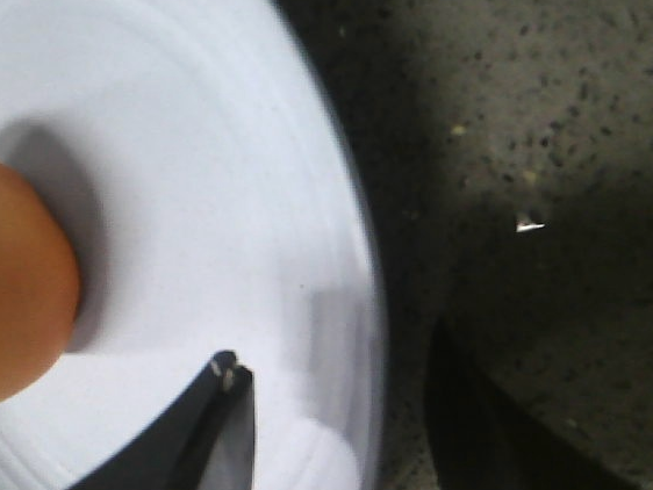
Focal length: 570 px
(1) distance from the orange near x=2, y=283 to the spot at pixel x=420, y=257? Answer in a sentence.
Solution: The 3D distance between the orange near x=2, y=283 and the spot at pixel x=420, y=257 comes to 103 millimetres.
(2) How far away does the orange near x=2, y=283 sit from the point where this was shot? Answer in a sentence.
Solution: From the lens, the orange near x=2, y=283 is about 144 millimetres away.
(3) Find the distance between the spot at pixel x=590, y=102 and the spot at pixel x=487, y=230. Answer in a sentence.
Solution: distance from the spot at pixel x=590, y=102 to the spot at pixel x=487, y=230 is roughly 32 millimetres
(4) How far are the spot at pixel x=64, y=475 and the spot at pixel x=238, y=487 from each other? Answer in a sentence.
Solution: Taking depth into account, the spot at pixel x=64, y=475 and the spot at pixel x=238, y=487 are 133 millimetres apart.
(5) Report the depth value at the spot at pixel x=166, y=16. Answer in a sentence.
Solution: The camera sees the spot at pixel x=166, y=16 at a depth of 143 millimetres.
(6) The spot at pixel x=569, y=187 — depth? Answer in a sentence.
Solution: The spot at pixel x=569, y=187 appears at a camera distance of 113 millimetres.
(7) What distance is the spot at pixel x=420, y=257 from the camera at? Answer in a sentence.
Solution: The spot at pixel x=420, y=257 has a depth from the camera of 130 millimetres.
